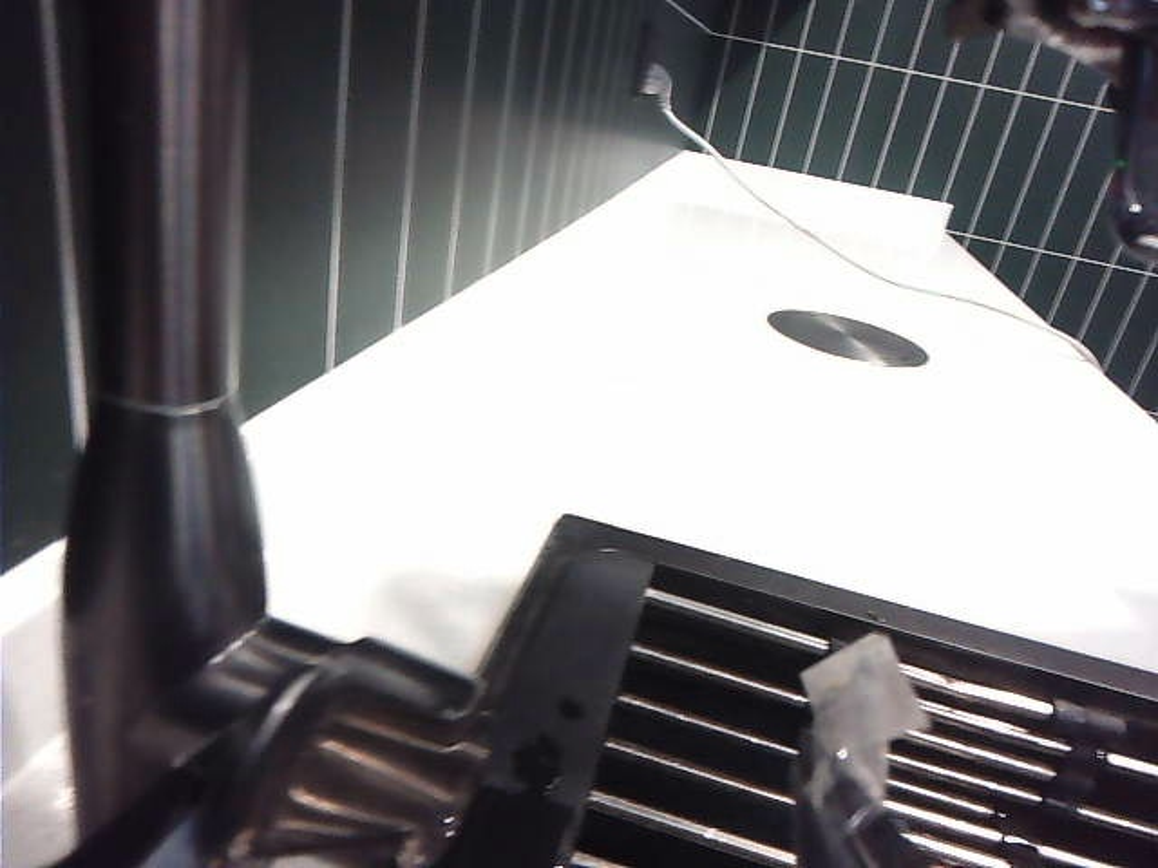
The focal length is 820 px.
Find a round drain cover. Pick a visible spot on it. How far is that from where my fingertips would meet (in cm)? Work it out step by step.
Where the fingertips would meet: at (514, 764), depth ≈ 9.5 cm
Round drain cover: at (838, 335), depth ≈ 85.6 cm
Forward = object depth − fingertip depth = 85.6 − 9.5 = 76.1 cm
Right of the fingertips ≈ 26.3 cm
Down from the fingertips ≈ -14.3 cm
Distance = √(forward² + right² + down²) = √(76.1² + 26.3² + (-14.3)²) = 81.8 cm
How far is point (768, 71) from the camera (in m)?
1.78
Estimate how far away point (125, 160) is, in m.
0.13
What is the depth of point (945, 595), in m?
0.43
